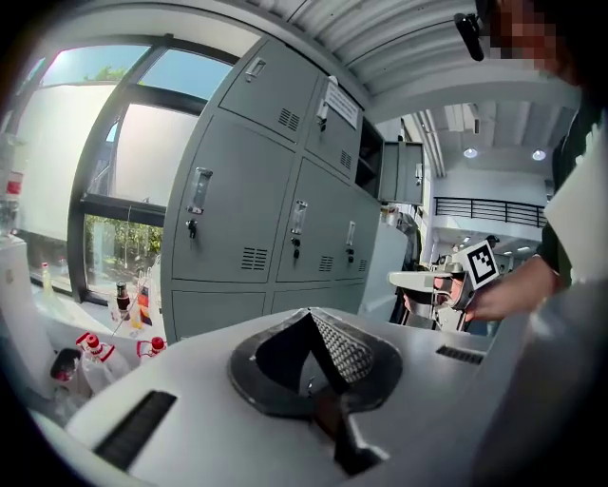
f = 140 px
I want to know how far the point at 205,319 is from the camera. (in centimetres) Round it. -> That's 32 cm.
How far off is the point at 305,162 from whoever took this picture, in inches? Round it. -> The camera is 17 in from the point at 305,162.
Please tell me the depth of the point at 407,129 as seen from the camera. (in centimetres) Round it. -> It's about 312 cm away.
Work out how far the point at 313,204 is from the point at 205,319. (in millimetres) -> About 489 mm apart.
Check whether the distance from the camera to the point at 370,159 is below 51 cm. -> no
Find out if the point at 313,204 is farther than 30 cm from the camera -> yes
